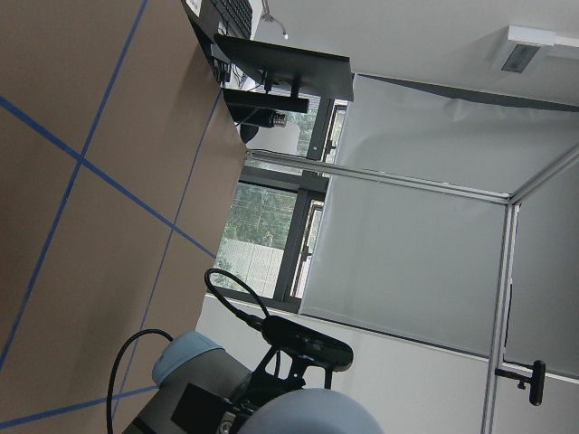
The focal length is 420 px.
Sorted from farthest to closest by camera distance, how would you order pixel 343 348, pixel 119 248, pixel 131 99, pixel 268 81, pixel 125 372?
pixel 268 81 > pixel 125 372 > pixel 119 248 > pixel 131 99 > pixel 343 348

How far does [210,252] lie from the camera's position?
1335 mm

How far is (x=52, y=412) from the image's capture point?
71.1 centimetres

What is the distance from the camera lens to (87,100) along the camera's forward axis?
636mm

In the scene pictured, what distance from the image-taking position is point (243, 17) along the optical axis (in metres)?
1.287

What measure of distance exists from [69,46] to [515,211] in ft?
5.021

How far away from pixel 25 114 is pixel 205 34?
2.040ft

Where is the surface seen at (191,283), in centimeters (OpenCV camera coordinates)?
(-28.8, 19.0, 123.3)

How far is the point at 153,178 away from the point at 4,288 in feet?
1.270

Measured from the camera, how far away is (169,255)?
104.4cm

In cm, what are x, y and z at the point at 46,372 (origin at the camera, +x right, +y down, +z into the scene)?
(-39.0, 24.7, 67.2)

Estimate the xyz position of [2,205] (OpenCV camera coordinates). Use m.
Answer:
(-0.359, -0.016, 0.522)

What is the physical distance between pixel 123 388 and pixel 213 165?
0.621 meters

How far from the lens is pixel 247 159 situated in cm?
161.6

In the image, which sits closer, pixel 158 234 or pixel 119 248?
pixel 119 248

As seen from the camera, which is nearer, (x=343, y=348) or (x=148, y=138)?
(x=343, y=348)

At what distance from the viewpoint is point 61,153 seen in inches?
23.95

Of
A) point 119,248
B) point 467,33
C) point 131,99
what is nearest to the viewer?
point 131,99

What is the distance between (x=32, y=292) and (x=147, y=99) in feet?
1.305

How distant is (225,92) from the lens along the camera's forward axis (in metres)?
1.227

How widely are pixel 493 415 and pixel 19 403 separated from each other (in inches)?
55.31

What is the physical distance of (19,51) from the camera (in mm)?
500

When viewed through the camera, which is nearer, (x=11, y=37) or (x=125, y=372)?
(x=11, y=37)
